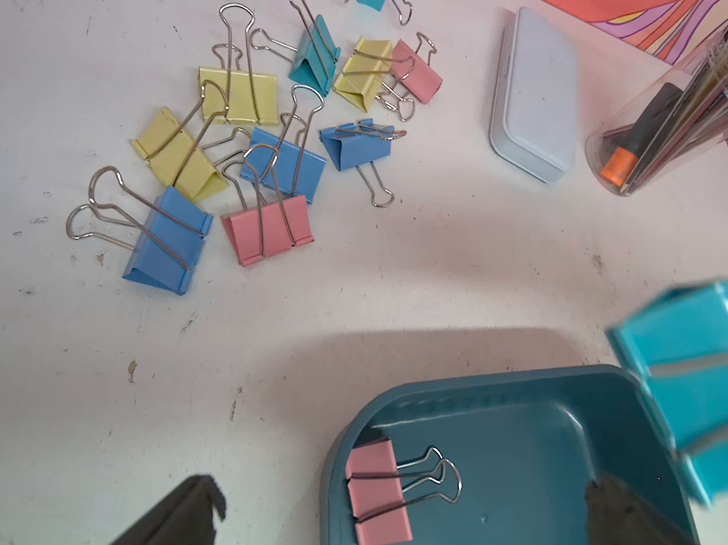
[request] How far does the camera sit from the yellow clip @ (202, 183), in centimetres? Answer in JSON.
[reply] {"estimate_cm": 24.6}
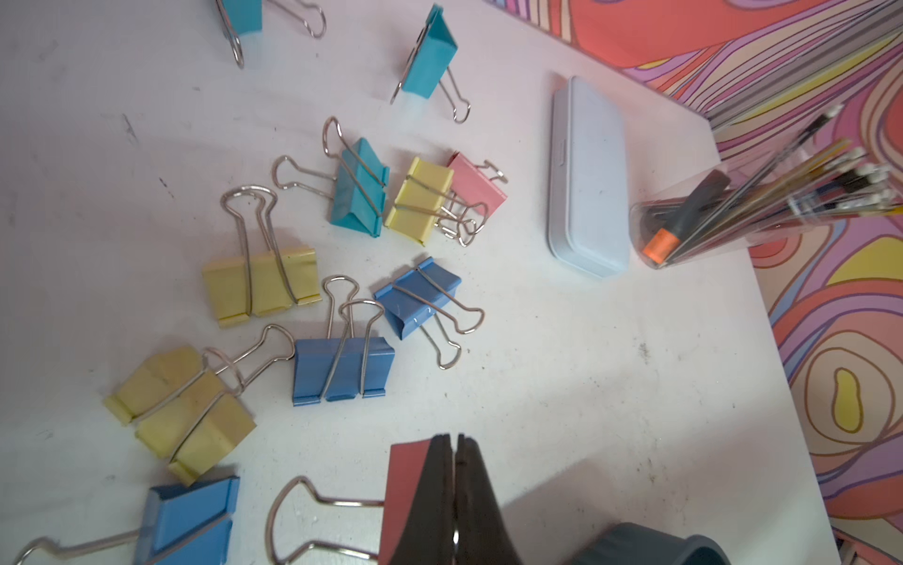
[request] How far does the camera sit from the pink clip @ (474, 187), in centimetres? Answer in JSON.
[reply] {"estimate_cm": 25.2}
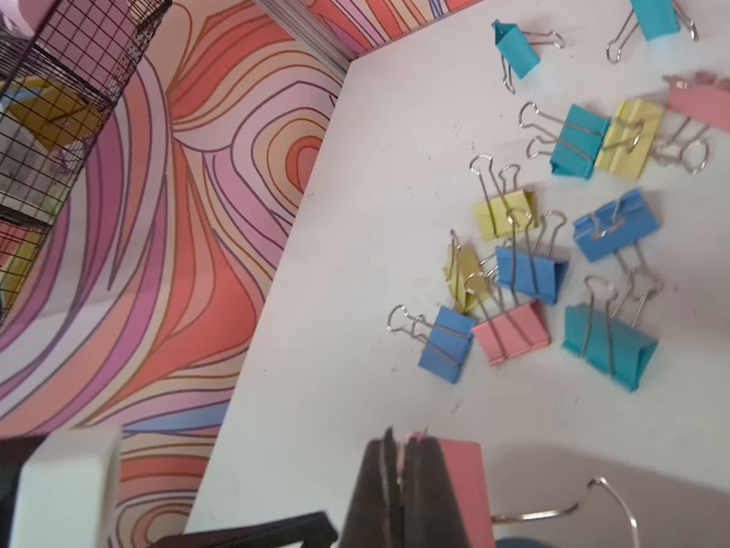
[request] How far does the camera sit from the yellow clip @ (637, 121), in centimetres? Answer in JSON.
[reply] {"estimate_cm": 30.9}
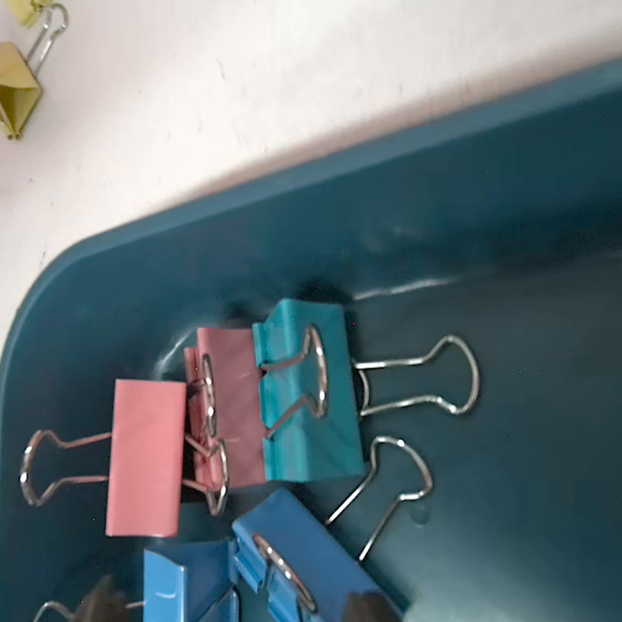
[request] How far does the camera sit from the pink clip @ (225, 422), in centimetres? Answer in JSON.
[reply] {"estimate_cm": 17.9}
